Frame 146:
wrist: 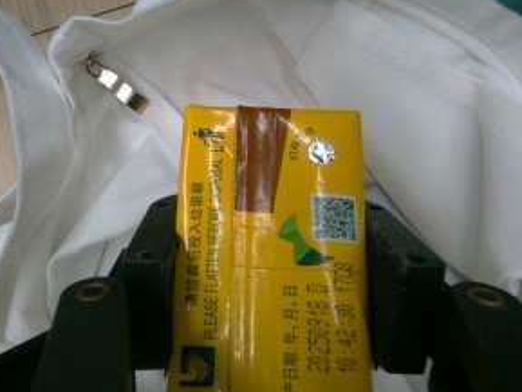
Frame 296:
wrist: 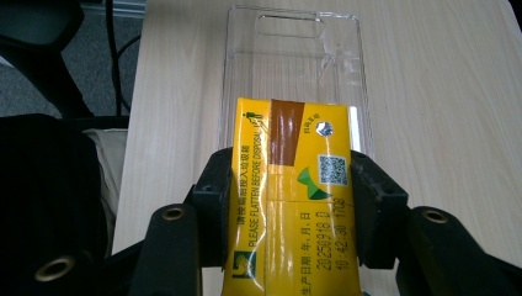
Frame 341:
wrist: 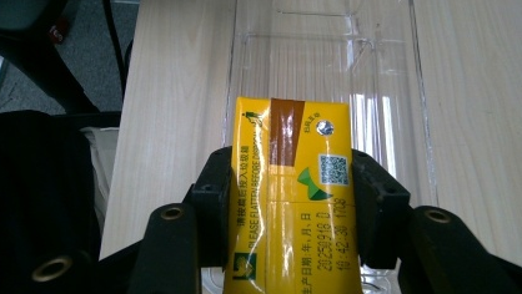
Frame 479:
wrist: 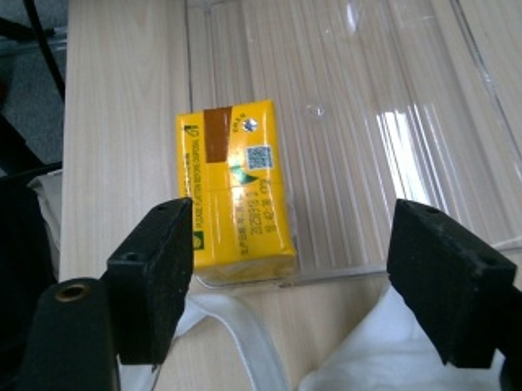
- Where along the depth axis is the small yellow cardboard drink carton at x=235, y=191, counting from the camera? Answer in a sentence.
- I'd estimate 13.0 cm.
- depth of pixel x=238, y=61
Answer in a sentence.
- It's 29.1 cm away.
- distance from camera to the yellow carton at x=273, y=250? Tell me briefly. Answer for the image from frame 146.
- 7.2 cm from the camera.
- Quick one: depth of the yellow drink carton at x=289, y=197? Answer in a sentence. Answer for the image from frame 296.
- It's 7.2 cm away.
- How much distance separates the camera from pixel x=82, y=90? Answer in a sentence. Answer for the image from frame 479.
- Pixel x=82, y=90 sits about 29.3 cm away.
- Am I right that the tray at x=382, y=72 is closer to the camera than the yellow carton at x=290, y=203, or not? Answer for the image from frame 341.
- no
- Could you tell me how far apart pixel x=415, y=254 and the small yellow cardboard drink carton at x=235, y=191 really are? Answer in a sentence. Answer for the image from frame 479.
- My estimate is 6.6 cm.
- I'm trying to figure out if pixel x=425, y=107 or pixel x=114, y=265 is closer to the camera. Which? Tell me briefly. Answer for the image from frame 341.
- Pixel x=114, y=265, I think.
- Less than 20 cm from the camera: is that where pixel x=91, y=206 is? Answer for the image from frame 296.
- no
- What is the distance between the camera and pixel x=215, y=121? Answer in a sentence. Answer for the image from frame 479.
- It's 14.0 cm away.
